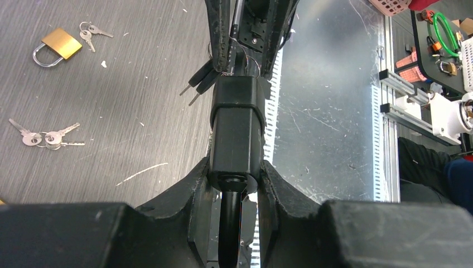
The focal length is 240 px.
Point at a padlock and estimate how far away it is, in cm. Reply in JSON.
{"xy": [58, 40], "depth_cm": 32.9}
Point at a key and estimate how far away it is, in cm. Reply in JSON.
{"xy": [32, 138], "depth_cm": 30.2}
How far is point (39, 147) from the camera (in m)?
0.31
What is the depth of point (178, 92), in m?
0.41
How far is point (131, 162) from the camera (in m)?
0.36
